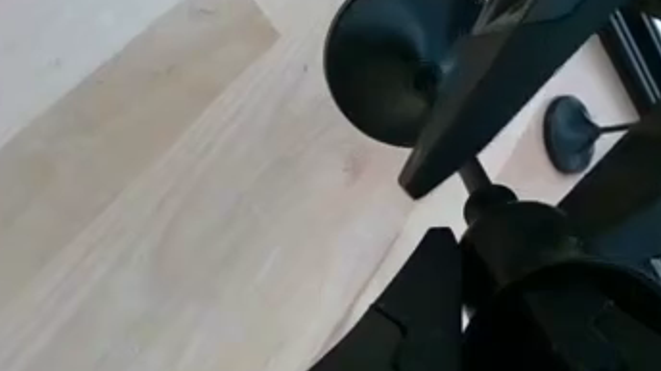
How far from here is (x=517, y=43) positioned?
10.8 cm

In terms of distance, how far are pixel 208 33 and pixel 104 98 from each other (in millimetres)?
64

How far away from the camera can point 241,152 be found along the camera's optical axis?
33.5 cm

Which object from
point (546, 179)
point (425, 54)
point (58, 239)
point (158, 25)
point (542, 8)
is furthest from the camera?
point (546, 179)

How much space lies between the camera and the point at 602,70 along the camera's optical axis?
558 mm

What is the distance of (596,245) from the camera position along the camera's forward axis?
0.116 meters

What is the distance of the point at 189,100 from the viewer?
320mm

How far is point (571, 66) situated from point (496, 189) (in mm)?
453

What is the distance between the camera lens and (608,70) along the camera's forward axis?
1.856ft

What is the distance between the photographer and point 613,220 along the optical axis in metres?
0.118

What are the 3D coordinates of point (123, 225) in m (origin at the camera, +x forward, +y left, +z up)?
(0.299, 0.093, -0.018)

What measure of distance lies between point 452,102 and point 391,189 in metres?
0.280

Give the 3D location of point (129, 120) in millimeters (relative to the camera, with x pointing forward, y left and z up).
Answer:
(302, 93, 31)

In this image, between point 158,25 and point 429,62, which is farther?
point 158,25

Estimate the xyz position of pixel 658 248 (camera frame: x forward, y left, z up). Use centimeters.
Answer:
(11.7, -6.5, -1.3)

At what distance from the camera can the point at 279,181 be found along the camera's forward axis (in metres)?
0.349

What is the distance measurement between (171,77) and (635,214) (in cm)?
24.8

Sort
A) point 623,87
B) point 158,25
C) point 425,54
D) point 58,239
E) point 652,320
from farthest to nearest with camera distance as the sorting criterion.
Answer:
point 623,87 > point 158,25 > point 58,239 > point 425,54 > point 652,320

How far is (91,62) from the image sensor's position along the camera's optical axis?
29.3 cm

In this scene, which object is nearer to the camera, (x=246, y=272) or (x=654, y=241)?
(x=654, y=241)

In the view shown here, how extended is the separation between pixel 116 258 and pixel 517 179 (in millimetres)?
301

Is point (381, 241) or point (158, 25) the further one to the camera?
point (381, 241)

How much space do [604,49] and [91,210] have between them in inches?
18.83
